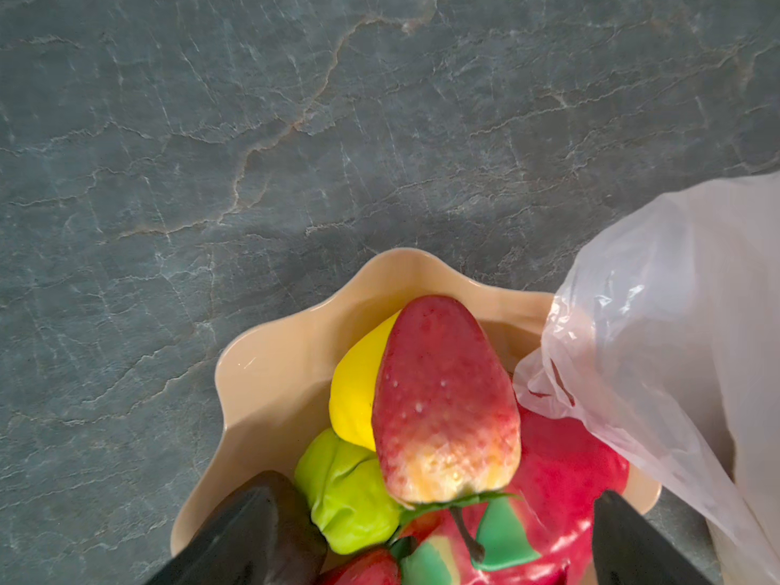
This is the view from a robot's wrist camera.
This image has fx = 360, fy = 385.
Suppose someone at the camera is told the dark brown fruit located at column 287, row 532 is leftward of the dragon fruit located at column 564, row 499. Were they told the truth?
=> yes
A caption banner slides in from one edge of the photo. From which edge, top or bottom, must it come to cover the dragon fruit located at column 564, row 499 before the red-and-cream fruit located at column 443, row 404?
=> bottom
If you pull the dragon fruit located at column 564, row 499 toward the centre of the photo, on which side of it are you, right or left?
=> left
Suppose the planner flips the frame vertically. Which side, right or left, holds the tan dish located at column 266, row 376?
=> left
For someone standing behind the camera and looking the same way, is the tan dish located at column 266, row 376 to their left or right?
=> left
